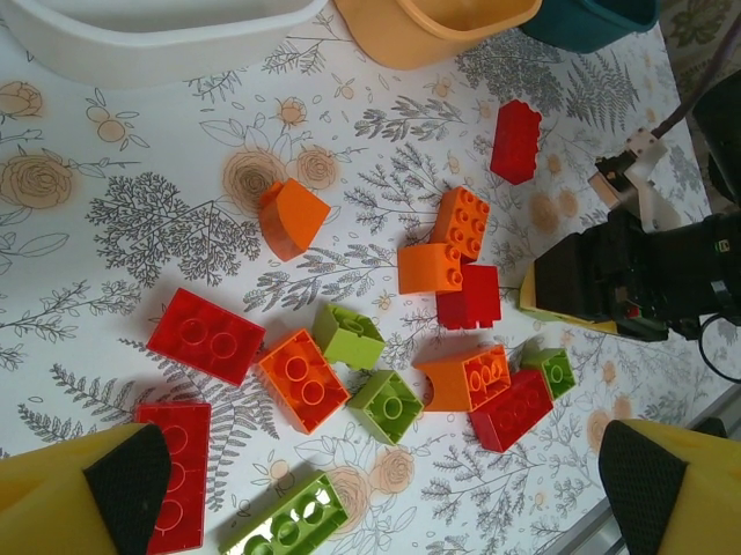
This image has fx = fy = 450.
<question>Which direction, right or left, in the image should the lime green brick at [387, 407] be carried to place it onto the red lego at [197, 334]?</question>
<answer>left</answer>
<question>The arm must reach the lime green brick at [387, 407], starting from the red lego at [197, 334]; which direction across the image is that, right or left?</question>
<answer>right</answer>
